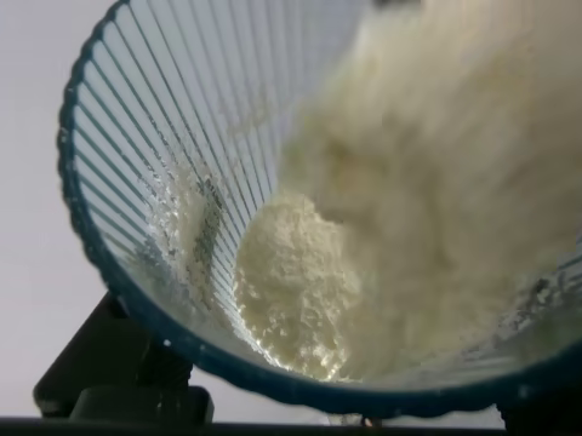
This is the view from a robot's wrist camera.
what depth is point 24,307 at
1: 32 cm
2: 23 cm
1
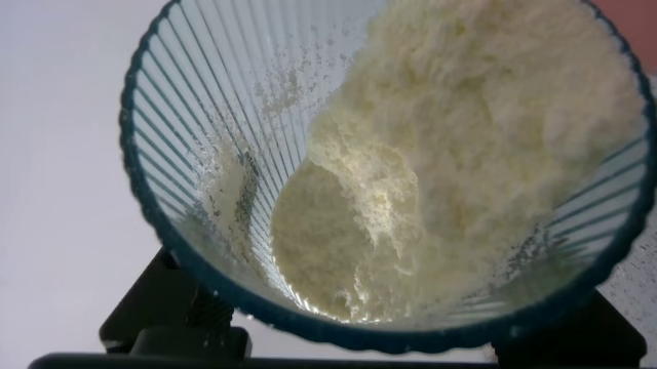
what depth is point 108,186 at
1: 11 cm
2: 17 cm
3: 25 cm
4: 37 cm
4
